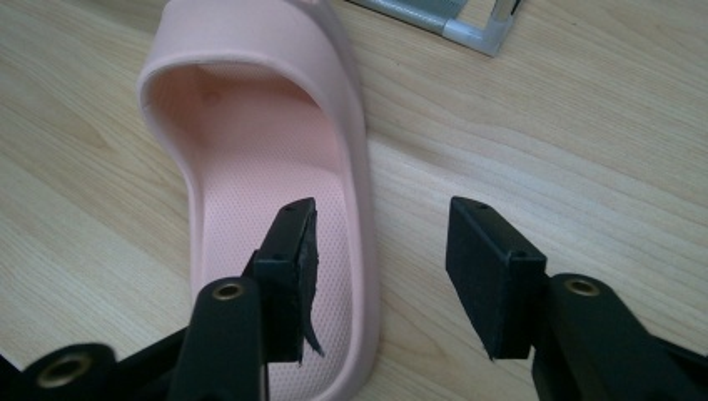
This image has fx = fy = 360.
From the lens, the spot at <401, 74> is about 22.8cm away.
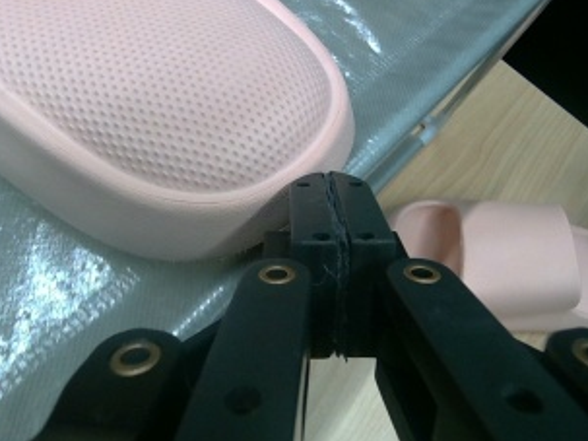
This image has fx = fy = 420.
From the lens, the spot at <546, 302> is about 28.3cm away.
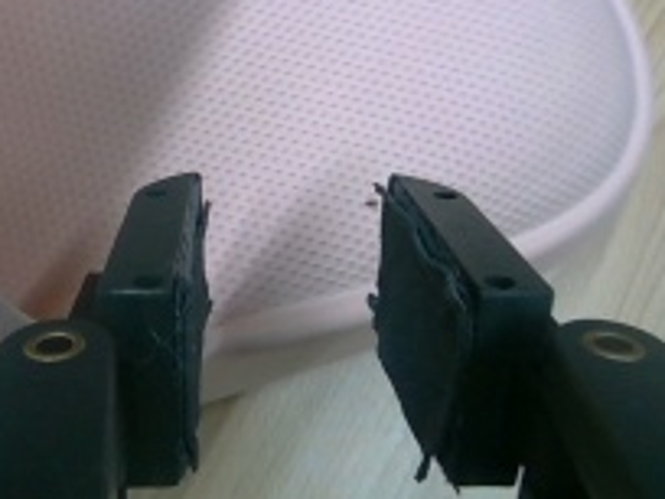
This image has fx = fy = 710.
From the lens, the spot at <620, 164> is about 17.0cm away.
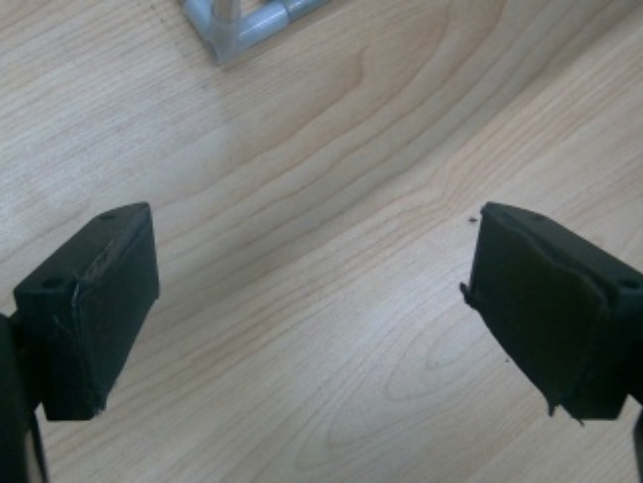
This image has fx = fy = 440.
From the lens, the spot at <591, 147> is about 21.8cm away.
